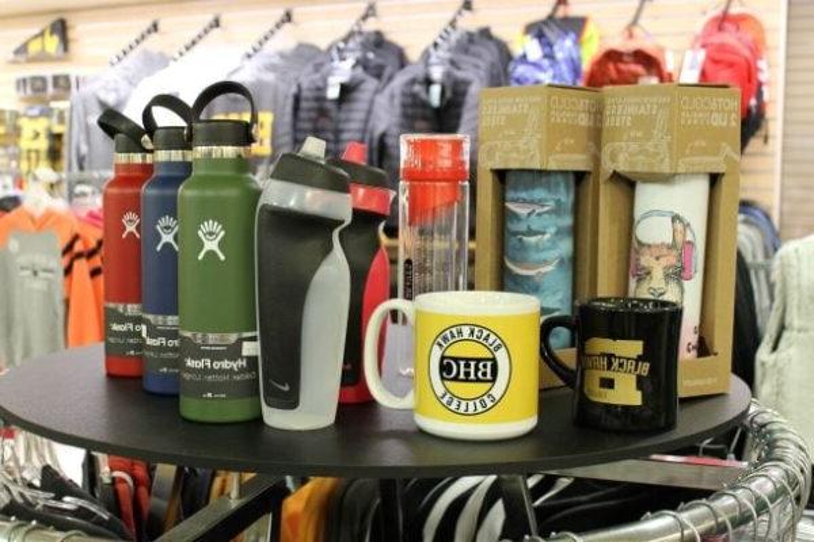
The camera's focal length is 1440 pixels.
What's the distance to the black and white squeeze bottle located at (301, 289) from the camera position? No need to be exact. The camera is 121 centimeters from the black and white squeeze bottle located at (301, 289).
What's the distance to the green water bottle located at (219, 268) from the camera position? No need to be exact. The camera is 123 centimeters from the green water bottle located at (219, 268).
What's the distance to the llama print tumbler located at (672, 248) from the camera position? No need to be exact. The camera is 136 centimeters from the llama print tumbler located at (672, 248).
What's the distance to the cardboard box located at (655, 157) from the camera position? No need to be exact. The camera is 134 centimeters from the cardboard box located at (655, 157).
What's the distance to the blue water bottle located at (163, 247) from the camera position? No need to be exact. The camera is 131 centimeters from the blue water bottle located at (163, 247).
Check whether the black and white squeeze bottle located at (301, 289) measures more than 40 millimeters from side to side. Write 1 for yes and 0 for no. 1
